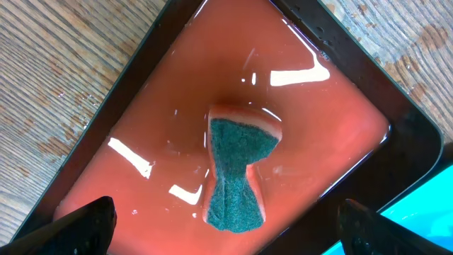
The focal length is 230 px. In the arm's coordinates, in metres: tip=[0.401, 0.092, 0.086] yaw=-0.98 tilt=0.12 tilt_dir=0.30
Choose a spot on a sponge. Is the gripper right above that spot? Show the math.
Sponge: pixel (244, 131)
Going straight down, the gripper lands at: (223, 148)
Gap right in the image ~ 0.013 m
Gap up in the image ~ 0.012 m
Image right, in the arm's axes = (cos(yaw), sin(yaw)) = (cos(-0.98), sin(-0.98)) = (0.557, -0.830)
Image up, in the arm's axes = (-sin(yaw), cos(yaw)) = (0.830, 0.557)
Move = gap right * image right + gap up * image up = 0.013 * (0.557, -0.830) + 0.012 * (0.830, 0.557) = (0.017, -0.004) m
New position = tip + move = (0.401, 0.092) + (0.017, -0.004) = (0.418, 0.088) m
Length of the move = sqrt(0.017**2 + (-0.004)**2) = 0.017 m
Lined up (within 0.02 m)? 0.017 < 0.02, so yes
